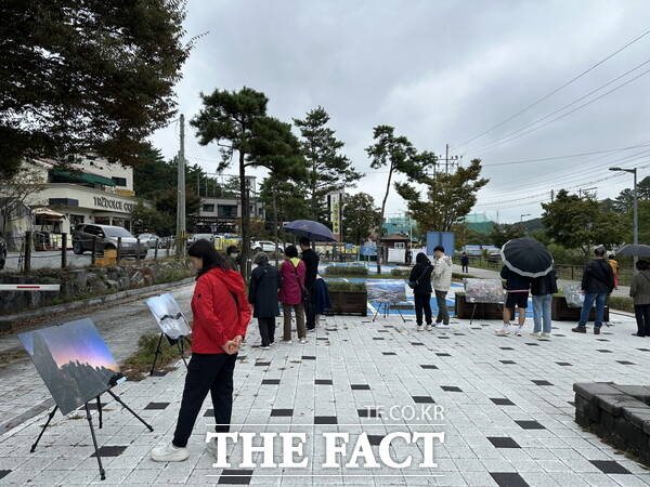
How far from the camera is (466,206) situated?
2577 cm

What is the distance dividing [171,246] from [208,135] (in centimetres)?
1138

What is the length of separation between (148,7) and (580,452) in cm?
882

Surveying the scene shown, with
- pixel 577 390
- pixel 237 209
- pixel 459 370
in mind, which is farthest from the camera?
pixel 237 209

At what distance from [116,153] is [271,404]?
26.3 feet

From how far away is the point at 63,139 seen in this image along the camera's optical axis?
9.48 meters

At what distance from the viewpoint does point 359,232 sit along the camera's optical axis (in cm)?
5675

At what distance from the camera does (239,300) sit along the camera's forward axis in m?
3.26

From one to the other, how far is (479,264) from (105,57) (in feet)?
118

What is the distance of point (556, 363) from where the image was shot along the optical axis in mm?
6320

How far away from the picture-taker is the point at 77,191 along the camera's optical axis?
34531 mm

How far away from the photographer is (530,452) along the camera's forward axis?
340 cm

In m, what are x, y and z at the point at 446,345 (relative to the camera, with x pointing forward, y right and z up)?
(7.45, 2.07, -1.74)

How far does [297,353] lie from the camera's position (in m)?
6.79

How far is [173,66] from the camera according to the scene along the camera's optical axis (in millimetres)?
8906

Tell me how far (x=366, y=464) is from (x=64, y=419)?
2885mm

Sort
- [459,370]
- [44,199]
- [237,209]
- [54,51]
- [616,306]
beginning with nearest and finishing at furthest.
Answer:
[459,370] < [54,51] < [616,306] < [44,199] < [237,209]

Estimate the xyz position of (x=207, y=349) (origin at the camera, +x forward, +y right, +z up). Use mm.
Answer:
(3080, -827, -743)

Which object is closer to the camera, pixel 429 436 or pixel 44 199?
pixel 429 436

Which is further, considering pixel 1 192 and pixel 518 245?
pixel 1 192

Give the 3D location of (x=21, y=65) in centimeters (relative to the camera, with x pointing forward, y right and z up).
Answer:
(753, -523, 307)

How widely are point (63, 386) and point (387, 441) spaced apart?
2427mm

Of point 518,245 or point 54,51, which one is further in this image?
point 518,245
